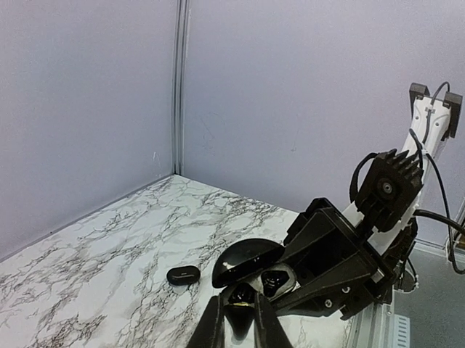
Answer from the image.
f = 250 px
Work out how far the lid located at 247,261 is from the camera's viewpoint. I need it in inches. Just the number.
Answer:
5.0
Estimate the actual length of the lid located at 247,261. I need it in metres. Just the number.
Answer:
0.041
